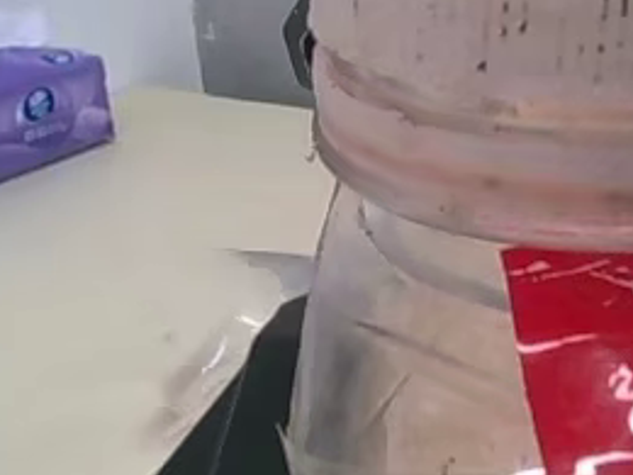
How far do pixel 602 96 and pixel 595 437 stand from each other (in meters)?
0.020

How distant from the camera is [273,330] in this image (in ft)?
0.259

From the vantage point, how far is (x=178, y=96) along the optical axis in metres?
0.808

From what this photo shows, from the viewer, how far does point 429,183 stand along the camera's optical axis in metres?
0.062

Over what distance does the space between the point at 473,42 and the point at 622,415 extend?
2.4 cm

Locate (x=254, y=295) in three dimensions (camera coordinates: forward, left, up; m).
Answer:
(0.446, 0.027, -0.026)

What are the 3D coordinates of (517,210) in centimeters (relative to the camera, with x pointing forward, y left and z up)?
(6.0, -1.3, 0.2)

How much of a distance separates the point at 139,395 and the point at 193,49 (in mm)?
551

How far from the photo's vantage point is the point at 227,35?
85.6cm

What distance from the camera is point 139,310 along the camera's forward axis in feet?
1.454

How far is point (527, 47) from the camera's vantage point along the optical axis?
5.6cm

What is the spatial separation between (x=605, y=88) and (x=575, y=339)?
0.016 metres

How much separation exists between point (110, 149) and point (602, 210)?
2.105 feet

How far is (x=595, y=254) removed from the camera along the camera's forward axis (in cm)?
6.0

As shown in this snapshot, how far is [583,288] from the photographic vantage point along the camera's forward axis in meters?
0.059

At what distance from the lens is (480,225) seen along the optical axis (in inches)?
2.41

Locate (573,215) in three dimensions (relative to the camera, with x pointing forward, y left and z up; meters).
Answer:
(0.059, -0.016, 0.001)
